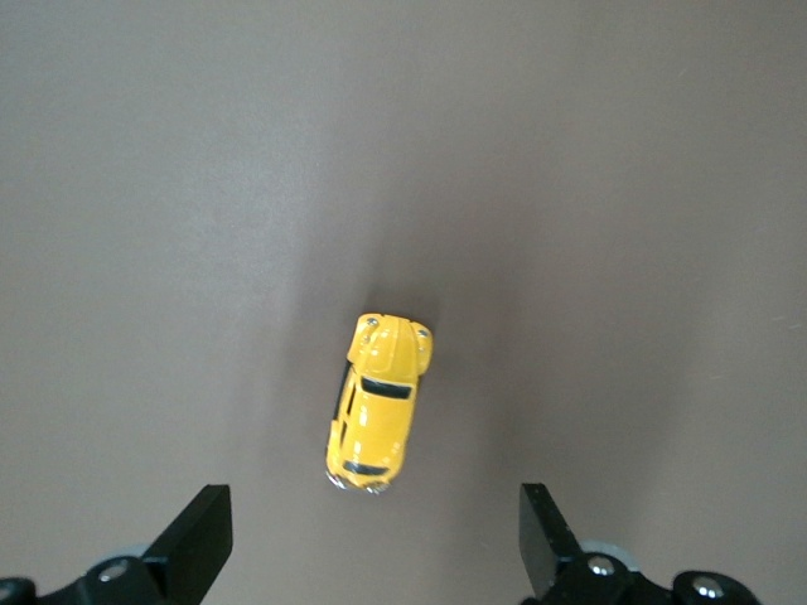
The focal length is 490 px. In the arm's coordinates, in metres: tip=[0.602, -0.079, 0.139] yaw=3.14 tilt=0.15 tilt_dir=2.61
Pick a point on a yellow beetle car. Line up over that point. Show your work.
Yellow beetle car: at (391, 347)
Going straight down, the gripper lands at: (362, 385)
Gap right in the image ≈ 0.018 m
Gap up in the image ≈ 0.019 m
Image right, in the arm's axes = (cos(yaw), sin(yaw)) = (cos(3.14), sin(3.14)) = (-1.000, 0.002)
Image up, in the arm's axes = (-sin(yaw), cos(yaw)) = (-0.002, -1.000)
Move = gap right * image right + gap up * image up = 0.018 * (-1.000, 0.002) + 0.019 * (-0.002, -1.000) = (-0.018, -0.019) m
Target = tip + move = (0.602, -0.079) + (-0.018, -0.019) = (0.584, -0.098) m
Length of the move = sqrt((-0.018)^2 + (-0.019)^2) = 0.026 m
Lined up to begin with (within 0.02 m)? 0.026 >= 0.02, so no
